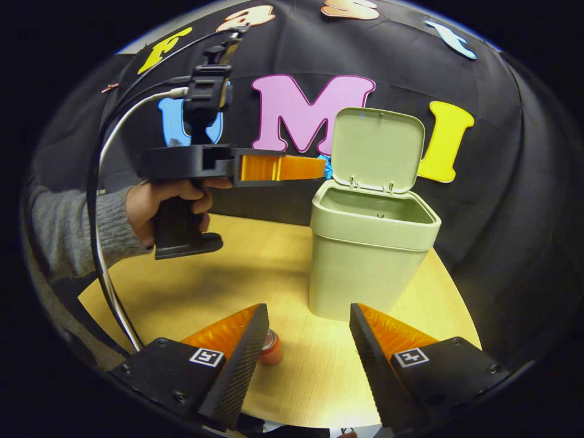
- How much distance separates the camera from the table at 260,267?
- Estimated at 0.519 m.
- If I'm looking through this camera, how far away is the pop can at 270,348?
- The depth is 0.223 m.
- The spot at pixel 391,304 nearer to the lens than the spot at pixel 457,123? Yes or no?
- yes
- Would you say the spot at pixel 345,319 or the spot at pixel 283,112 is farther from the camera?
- The farther one is the spot at pixel 283,112.
